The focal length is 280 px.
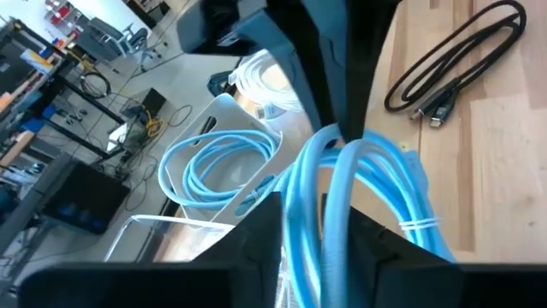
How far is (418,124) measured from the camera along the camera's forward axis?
29.5 centimetres

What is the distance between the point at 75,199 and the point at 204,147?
2.55 metres

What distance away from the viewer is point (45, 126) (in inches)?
110.04

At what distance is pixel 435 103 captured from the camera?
0.944 ft

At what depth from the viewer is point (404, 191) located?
130mm

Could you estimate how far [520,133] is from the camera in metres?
0.24

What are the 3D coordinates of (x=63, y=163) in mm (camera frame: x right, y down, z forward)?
(-1884, 61, 2433)

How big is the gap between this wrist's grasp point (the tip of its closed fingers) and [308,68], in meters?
0.07

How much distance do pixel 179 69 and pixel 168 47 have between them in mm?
1281

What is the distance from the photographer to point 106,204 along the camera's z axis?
2.54m

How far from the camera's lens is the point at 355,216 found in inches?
3.27

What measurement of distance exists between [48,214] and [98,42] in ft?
12.63

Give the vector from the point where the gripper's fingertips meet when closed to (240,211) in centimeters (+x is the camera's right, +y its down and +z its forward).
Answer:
(-4.7, 3.9, 18.4)

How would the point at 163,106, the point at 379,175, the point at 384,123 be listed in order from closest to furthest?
the point at 379,175, the point at 384,123, the point at 163,106

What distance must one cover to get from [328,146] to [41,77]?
11.137 ft

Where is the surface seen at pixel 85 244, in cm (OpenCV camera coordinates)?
(-173.8, 79.7, 250.7)

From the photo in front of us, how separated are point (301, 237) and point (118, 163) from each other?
3580 millimetres

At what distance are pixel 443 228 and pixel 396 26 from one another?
0.31 metres

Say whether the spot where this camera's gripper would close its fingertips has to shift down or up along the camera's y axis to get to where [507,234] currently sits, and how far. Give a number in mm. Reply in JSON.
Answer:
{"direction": "down", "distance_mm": 39}

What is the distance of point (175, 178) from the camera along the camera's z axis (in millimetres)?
377

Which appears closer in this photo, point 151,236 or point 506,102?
point 506,102

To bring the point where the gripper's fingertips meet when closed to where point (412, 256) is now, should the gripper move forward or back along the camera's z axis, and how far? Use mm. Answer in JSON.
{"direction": "back", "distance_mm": 49}

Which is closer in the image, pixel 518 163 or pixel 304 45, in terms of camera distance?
pixel 304 45

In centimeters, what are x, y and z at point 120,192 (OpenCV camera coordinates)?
(-150.1, 33.8, 265.1)

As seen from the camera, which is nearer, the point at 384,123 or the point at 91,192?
the point at 384,123

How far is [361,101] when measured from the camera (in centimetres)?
13.3

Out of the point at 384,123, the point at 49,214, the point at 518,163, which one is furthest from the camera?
the point at 49,214
